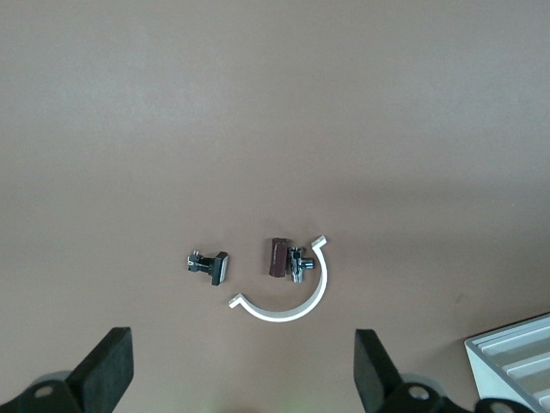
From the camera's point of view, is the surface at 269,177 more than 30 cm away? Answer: Yes
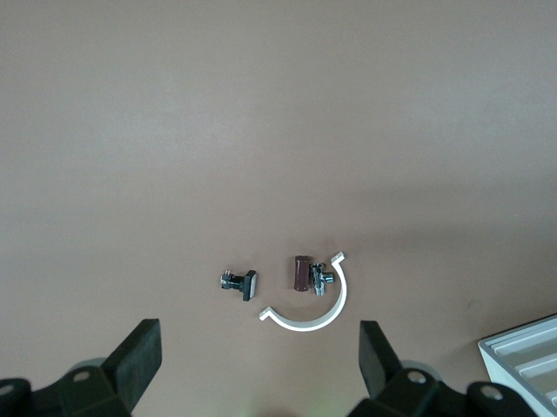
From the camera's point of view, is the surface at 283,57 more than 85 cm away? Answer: No
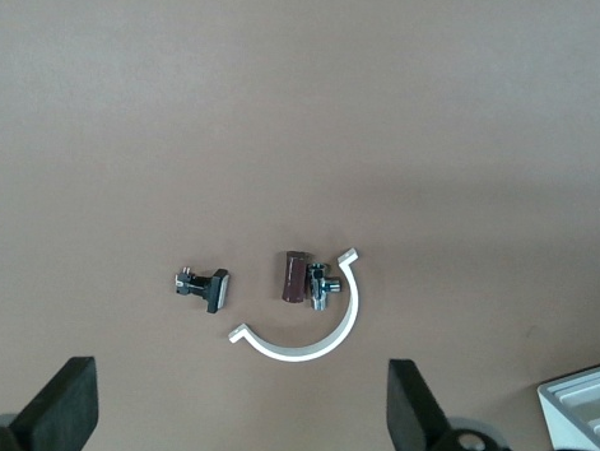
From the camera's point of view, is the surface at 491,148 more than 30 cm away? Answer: Yes
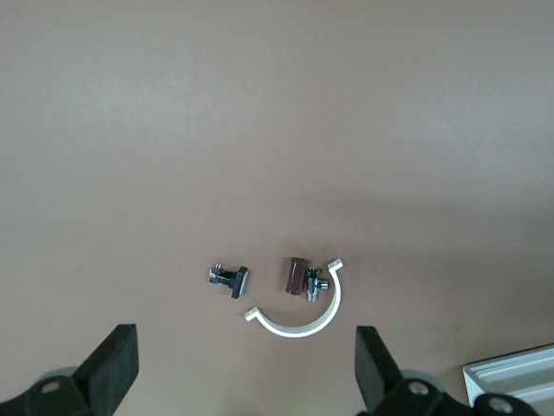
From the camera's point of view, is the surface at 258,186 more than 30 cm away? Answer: Yes
